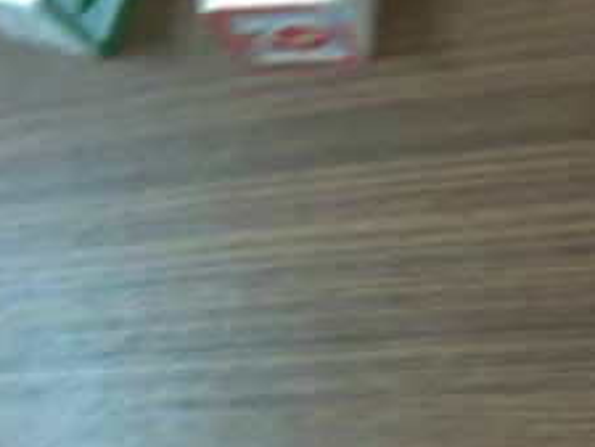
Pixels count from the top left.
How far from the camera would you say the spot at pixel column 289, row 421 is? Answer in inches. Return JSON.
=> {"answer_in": 7.3}
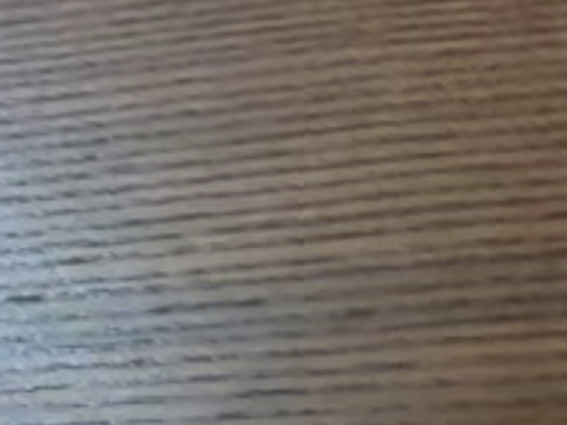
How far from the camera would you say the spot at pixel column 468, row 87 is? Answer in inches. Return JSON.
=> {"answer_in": 4.8}
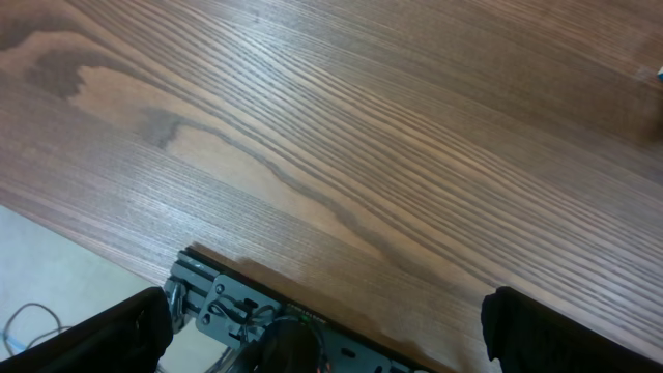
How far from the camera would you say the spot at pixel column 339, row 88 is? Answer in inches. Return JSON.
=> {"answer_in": 13.5}
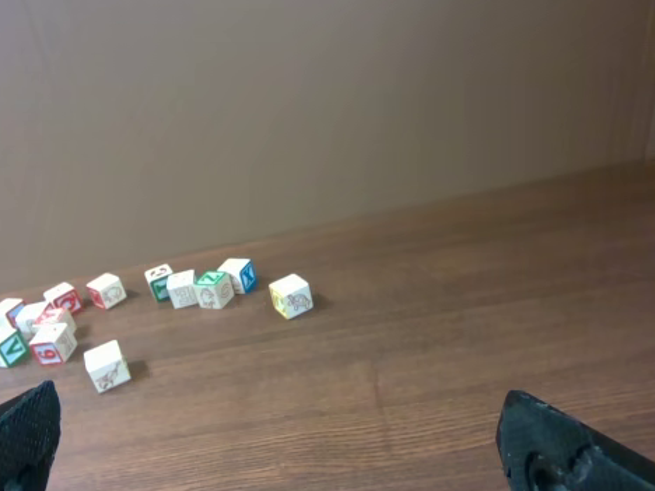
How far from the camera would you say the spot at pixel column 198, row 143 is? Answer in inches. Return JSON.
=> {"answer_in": 22.3}
